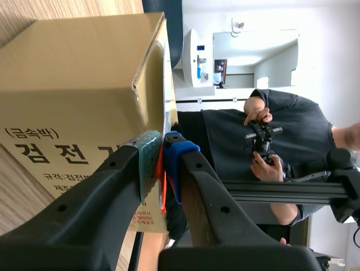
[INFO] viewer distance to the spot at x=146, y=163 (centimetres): 10
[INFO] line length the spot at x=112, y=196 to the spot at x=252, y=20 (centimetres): 264
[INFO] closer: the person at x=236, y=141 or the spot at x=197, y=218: spot at x=197, y=218
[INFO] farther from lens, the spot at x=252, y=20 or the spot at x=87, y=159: spot at x=252, y=20
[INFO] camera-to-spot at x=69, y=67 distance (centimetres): 11
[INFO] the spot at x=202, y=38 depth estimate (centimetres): 240
